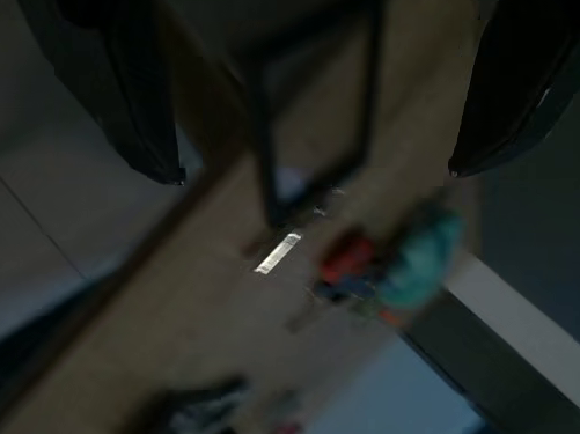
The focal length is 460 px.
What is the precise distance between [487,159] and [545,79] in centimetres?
2.3

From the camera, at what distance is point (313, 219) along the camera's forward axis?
0.911 feet

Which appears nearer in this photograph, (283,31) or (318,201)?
(283,31)

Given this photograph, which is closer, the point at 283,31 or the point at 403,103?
the point at 283,31

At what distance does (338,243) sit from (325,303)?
0.297 feet

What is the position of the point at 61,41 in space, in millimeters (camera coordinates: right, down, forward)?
(-34, -26, 67)

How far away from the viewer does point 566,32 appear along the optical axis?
71 mm

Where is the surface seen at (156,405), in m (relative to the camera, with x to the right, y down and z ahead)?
(-0.100, 0.141, 0.335)

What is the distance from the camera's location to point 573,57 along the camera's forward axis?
72 millimetres

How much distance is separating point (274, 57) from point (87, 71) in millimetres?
114

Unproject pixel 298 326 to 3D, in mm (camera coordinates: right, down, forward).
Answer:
(7, 100, 416)

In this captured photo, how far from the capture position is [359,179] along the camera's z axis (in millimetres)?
290

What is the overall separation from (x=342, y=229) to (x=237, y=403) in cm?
21.8

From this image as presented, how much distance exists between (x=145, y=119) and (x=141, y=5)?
1.9 cm

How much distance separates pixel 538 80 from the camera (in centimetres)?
7.7

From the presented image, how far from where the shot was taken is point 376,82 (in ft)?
0.754

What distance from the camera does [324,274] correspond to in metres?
0.361

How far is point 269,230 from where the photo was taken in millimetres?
260

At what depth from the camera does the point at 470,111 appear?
10.1 centimetres

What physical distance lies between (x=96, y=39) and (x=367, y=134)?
20.1cm
